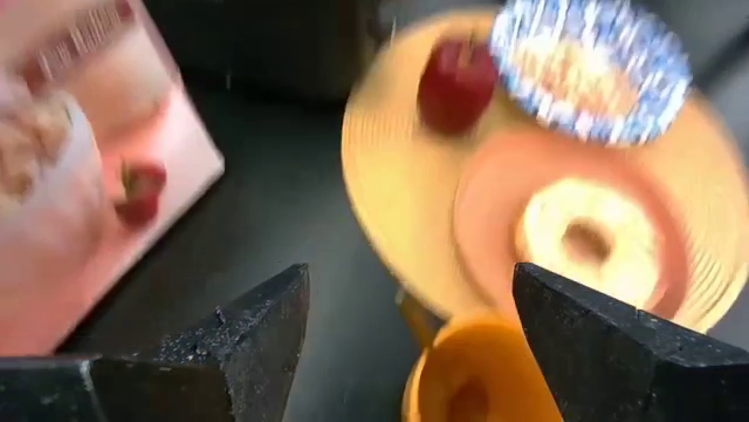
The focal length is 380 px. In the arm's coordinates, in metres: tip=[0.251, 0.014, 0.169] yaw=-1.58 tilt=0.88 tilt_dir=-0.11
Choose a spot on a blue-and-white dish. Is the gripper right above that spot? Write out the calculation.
Blue-and-white dish: at (610, 25)
Spot straight below the gripper: (364, 368)
Gap right in the picture ≈ 0.244 m
Gap up in the picture ≈ 0.322 m
Picture right, in the arm's axes = (cos(yaw), sin(yaw)) = (cos(-1.58), sin(-1.58)) = (-0.009, -1.000)
Picture up, in the arm's axes = (-sin(yaw), cos(yaw)) = (1.000, -0.009)
Move = gap right × picture right + gap up × picture up = 0.244 × (-0.009, -1.000) + 0.322 × (1.000, -0.009) = (0.320, -0.247) m
New position = tip + move = (0.251, 0.014) + (0.320, -0.247) = (0.571, -0.233) m
Length of the move = √(0.320² + (-0.247)²) = 0.404 m
Lined up (within 0.02 m)? 0.404 ≥ 0.02, so no
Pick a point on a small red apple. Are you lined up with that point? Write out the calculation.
Small red apple: at (459, 77)
Spot straight below the gripper: (364, 368)
Gap right in the picture ≈ 0.060 m
Gap up in the picture ≈ 0.188 m
Picture right, in the arm's axes = (cos(yaw), sin(yaw)) = (cos(-1.58), sin(-1.58)) = (-0.009, -1.000)
Picture up, in the arm's axes = (-sin(yaw), cos(yaw)) = (1.000, -0.009)
Move = gap right × picture right + gap up × picture up = 0.060 × (-0.009, -1.000) + 0.188 × (1.000, -0.009) = (0.187, -0.062) m
New position = tip + move = (0.251, 0.014) + (0.187, -0.062) = (0.438, -0.048) m
Length of the move = √(0.187² + (-0.062)²) = 0.197 m
Lined up (within 0.02 m)? 0.197 ≥ 0.02, so no
